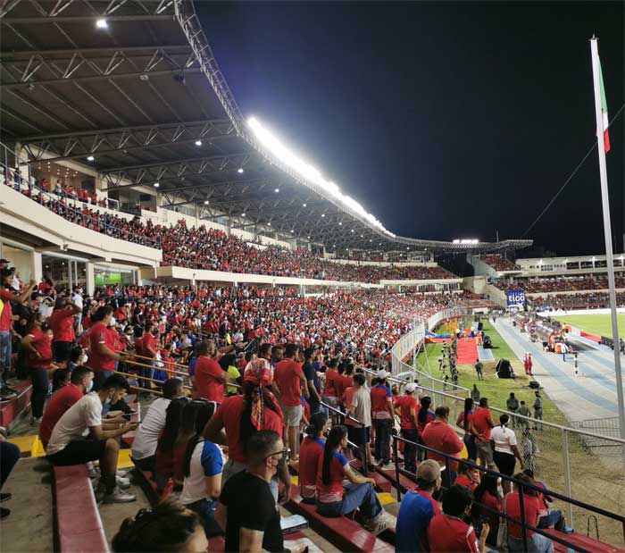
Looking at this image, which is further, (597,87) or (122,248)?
(122,248)

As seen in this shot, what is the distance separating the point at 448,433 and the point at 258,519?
12.9ft

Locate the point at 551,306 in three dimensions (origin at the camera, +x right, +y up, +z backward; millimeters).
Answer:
(36048, -4582, -66312)

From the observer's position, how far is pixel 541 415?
14312mm

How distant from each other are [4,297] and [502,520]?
26.9 feet

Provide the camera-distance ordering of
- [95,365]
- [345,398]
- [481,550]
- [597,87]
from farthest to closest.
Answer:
1. [597,87]
2. [345,398]
3. [95,365]
4. [481,550]

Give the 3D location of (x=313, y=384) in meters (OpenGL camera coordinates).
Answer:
(0.02, -1.74, -7.07)

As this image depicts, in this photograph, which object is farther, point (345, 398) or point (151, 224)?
point (151, 224)

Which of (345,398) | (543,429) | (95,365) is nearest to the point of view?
(95,365)

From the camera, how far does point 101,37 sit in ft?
50.3

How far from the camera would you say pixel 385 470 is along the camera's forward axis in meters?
6.60

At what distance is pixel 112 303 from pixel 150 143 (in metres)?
12.5

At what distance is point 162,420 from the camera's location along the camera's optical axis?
4344 millimetres

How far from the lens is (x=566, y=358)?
91.8 feet

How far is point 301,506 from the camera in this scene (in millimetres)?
4566

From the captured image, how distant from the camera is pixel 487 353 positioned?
31469 mm

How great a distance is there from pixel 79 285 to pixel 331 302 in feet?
75.6

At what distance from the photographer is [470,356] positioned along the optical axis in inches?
1185

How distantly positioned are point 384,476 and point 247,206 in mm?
36246

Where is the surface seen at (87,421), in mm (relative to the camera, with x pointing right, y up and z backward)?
(-2244, -1445, -4391)

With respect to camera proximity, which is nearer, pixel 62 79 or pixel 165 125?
pixel 62 79

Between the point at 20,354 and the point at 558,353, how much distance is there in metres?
31.5

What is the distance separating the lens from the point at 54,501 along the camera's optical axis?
4.30 m
